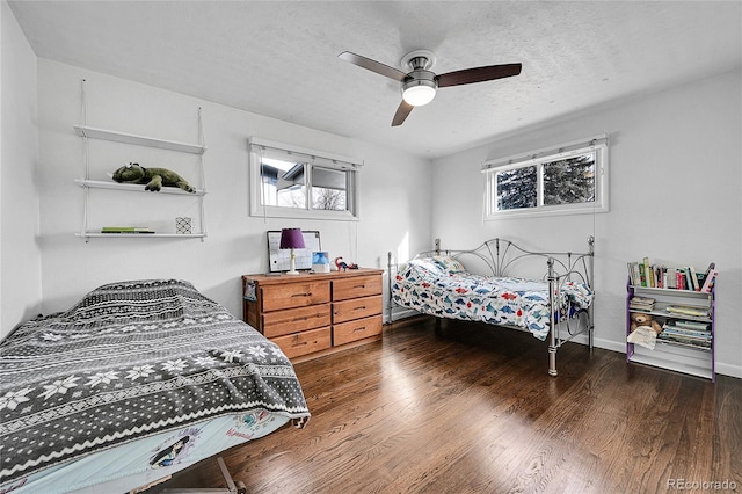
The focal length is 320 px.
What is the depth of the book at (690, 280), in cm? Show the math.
Endpoints: (688, 266), (694, 290)
True size ~ 19.8 cm
Size in pixels = sqrt((694 - 688)**2 + (290 - 266)**2) = 25 px
Depth = focal length * true size / size in pixels = 320 * 19.8 / 25 = 253.4 cm
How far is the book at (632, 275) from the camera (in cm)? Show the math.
Endpoints: (632, 262), (634, 286)
True size ~ 21.7 cm
Size in pixels = sqrt((634 - 632)**2 + (286 - 262)**2) = 24 px
Depth = focal length * true size / size in pixels = 320 * 21.7 / 24 = 289.3 cm
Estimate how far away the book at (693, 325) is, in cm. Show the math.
Endpoints: (670, 321), (710, 325)
True size ~ 32.7 cm
Size in pixels = sqrt((710 - 670)**2 + (325 - 321)**2) = 40 px
Depth = focal length * true size / size in pixels = 320 * 32.7 / 40 = 261.6 cm
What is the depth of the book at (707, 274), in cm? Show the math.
Endpoints: (715, 263), (699, 286)
True size ~ 22.2 cm
Size in pixels = sqrt((715 - 699)**2 + (286 - 263)**2) = 28 px
Depth = focal length * true size / size in pixels = 320 * 22.2 / 28 = 253.7 cm
